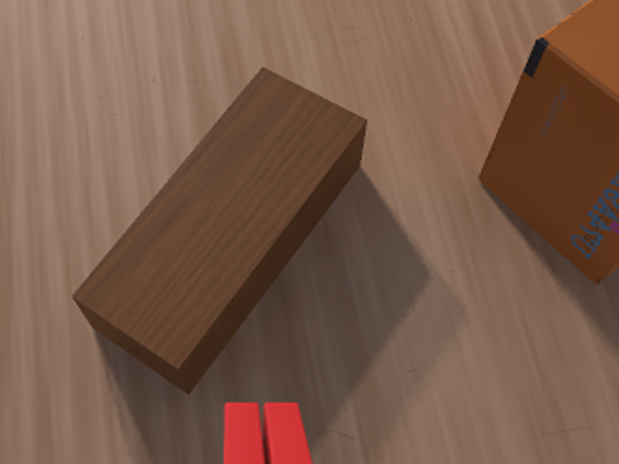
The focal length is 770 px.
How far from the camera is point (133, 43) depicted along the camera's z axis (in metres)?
0.265

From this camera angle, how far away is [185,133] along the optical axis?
248 millimetres

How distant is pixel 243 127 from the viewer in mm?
221

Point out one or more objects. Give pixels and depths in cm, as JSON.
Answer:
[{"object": "block", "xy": [222, 228], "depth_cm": 20.6}]

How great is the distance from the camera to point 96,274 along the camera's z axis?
19.9cm

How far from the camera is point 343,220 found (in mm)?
235

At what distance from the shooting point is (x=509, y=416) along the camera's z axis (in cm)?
20.8
